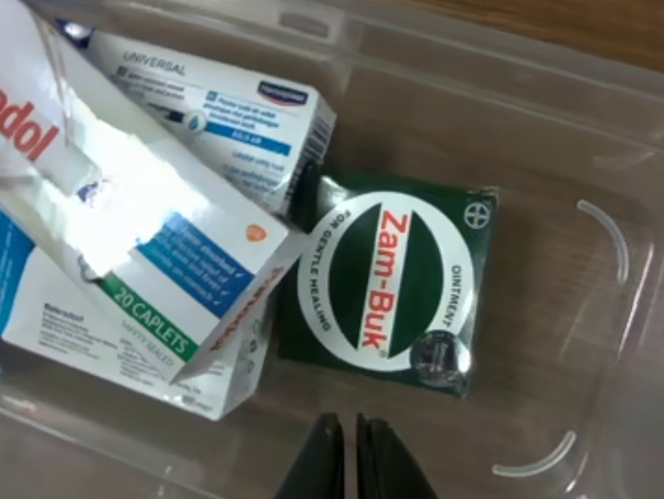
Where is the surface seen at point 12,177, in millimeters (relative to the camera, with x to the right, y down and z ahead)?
(-87, -20, 167)

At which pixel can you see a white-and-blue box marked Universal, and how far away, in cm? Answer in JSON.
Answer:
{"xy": [222, 99], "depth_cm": 18.8}

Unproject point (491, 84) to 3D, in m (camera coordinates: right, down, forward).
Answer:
(0.058, -0.060, 0.213)

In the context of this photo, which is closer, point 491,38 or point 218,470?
point 491,38

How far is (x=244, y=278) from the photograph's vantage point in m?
0.155

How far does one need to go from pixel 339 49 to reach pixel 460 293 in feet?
0.339

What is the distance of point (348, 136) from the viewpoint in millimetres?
224

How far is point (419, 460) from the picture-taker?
0.220 m

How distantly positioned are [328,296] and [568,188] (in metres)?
0.093

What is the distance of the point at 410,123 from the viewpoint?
21.9 cm

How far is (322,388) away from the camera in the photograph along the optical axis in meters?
0.226

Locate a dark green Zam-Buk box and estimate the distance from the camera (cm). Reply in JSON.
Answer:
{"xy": [389, 289], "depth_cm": 18.8}

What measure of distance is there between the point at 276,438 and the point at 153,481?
4.8 centimetres

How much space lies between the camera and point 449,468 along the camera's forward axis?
218 mm

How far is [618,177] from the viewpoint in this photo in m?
0.205

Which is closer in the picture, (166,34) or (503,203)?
(503,203)

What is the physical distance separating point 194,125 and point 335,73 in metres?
0.063

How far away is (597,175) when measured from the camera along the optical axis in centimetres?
20.6

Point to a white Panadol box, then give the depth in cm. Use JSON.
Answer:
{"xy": [73, 166], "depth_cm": 16.3}

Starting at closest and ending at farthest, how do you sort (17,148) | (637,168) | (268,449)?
(17,148), (637,168), (268,449)
